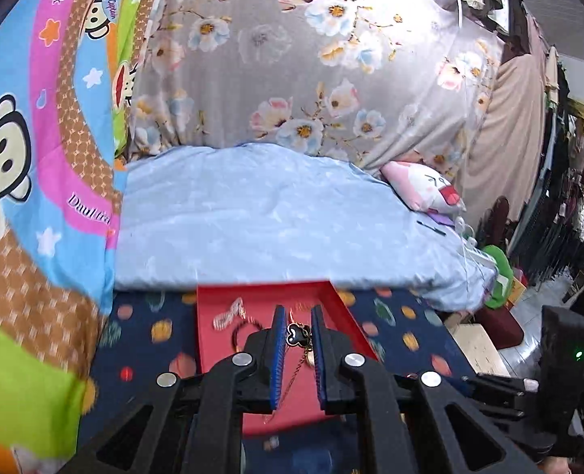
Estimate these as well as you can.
The range from the camera to pixel (291, 223) is 65.2 centimetres.
Of the pair pixel (214, 397) and pixel (162, 166), the one farther out is pixel (162, 166).
The z-distance from the camera to pixel (247, 113) is 99.5 centimetres.
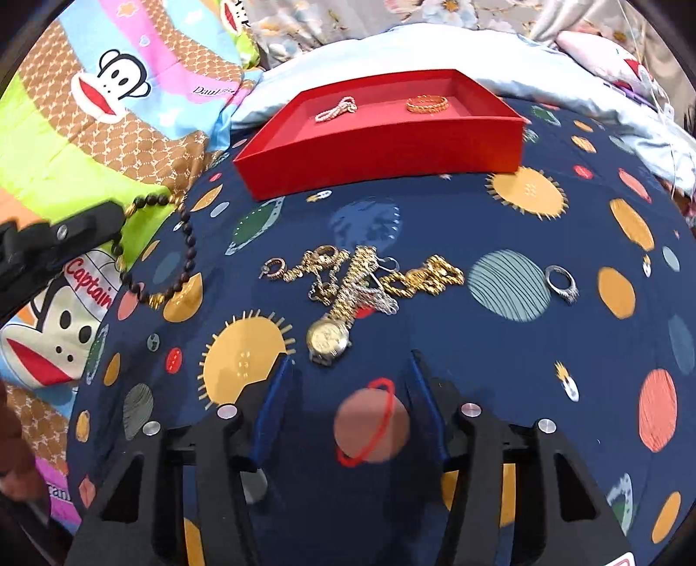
The range from the camera to pixel (192, 378) is 14.9 centimetres.
Of the pair pixel (229, 413) and pixel (305, 136), the one farther out is pixel (305, 136).
The z-distance from the camera to pixel (359, 342) is 13.8 centimetres.
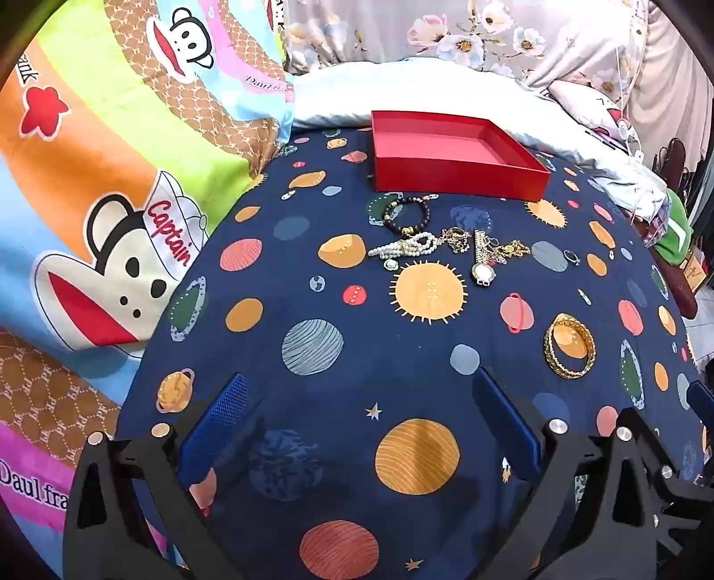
The range from the camera to pixel (492, 245) is 26.7 centimetres.
Of the pair pixel (137, 292) and pixel (533, 90), the one farther out is pixel (533, 90).
The z-distance from the camera to pixel (190, 189) is 26.1 centimetres.
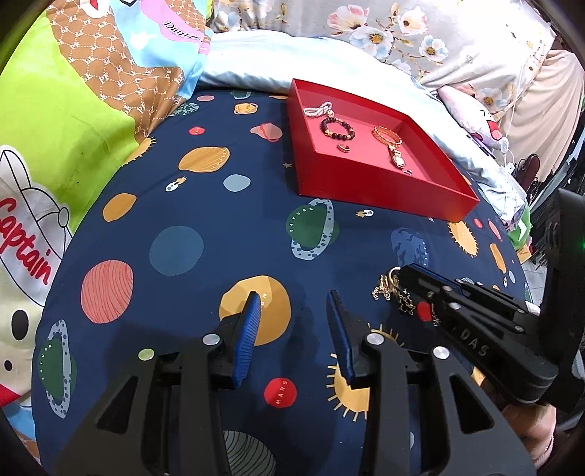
The range from the camera to pixel (150, 344) is 10.5 centimetres.
Of the pair pixel (343, 47) and pixel (233, 293), the one farther out is pixel (343, 47).
The z-distance from the camera to pixel (243, 346) is 8.1 centimetres.
